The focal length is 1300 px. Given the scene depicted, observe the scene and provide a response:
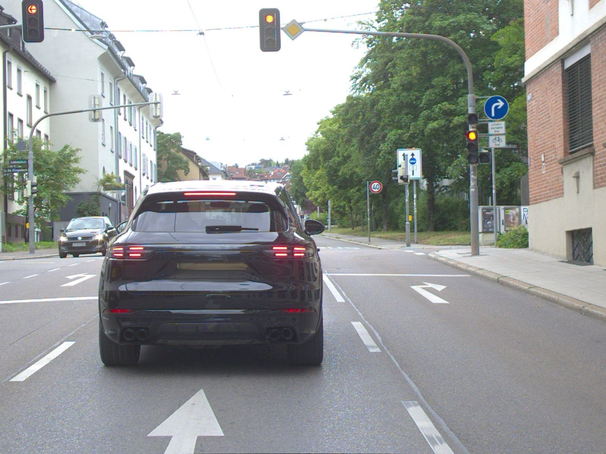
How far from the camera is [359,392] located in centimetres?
1033

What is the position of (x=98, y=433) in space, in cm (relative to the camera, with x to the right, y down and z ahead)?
(-134, 134, 849)

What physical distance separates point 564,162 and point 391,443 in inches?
863

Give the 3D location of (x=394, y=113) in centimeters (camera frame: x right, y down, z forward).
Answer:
(410, -506, 5824)

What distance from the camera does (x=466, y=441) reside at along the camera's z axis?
27.6 feet

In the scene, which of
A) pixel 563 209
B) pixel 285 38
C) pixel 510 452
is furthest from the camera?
pixel 285 38

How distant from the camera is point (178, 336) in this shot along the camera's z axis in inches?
415

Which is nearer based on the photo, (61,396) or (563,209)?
(61,396)

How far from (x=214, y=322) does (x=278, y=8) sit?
21600 millimetres

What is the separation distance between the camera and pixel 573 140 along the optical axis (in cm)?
2834

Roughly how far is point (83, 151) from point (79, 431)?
57595 mm

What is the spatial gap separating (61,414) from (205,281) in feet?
6.28

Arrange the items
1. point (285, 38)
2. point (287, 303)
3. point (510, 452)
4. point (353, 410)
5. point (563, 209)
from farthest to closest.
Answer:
point (285, 38), point (563, 209), point (287, 303), point (353, 410), point (510, 452)

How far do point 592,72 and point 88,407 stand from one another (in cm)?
1980

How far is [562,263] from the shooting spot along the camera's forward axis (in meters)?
27.4

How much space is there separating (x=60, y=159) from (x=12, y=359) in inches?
2120

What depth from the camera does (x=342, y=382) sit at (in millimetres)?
10860

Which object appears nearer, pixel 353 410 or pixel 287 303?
pixel 353 410

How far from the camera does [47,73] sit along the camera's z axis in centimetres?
7580

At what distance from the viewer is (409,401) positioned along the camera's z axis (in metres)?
9.87

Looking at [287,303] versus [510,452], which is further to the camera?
[287,303]

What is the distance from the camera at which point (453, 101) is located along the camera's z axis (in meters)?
57.7

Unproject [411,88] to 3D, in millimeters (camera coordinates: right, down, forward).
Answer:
(4687, -5937, 56027)
